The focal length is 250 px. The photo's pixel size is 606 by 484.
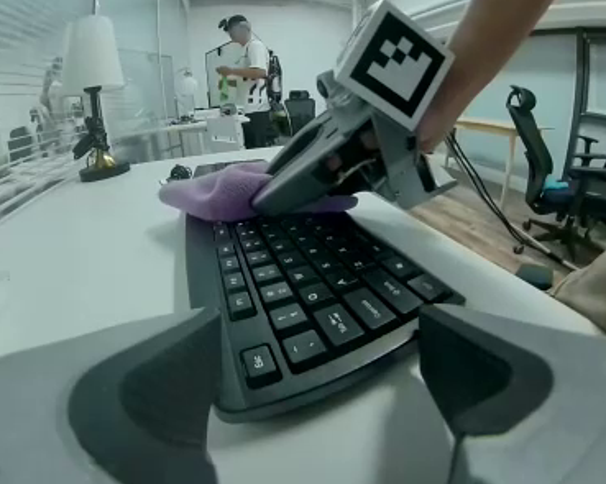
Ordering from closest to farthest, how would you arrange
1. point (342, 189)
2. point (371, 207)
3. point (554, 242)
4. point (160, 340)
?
point (160, 340)
point (342, 189)
point (371, 207)
point (554, 242)

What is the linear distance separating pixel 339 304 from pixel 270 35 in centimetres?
448.0

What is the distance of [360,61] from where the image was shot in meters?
0.121

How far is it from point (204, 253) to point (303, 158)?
101 mm

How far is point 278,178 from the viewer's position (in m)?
0.198

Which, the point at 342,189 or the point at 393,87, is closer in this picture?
the point at 393,87

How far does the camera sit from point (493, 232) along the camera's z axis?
1.522 m

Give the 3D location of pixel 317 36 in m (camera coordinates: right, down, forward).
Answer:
(0.186, -3.429, 3.268)

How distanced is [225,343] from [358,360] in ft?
0.199

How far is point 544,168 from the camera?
1.046 m

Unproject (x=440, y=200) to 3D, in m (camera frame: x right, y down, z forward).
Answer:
(1.276, -0.348, 2.062)

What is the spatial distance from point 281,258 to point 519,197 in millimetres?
2868

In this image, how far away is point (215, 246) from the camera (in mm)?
151

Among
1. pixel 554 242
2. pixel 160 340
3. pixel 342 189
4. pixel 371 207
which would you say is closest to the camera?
pixel 160 340

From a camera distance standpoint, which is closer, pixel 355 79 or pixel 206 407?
pixel 206 407

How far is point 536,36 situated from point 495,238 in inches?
88.53

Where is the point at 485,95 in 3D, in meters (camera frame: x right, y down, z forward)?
(2.179, -1.672, 2.147)

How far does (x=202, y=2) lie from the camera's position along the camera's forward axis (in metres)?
2.583

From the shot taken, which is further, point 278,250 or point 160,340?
point 278,250

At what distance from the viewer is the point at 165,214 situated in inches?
12.05

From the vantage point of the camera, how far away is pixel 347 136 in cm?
16.0

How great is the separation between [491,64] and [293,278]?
229 mm

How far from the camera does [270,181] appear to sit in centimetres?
20.8
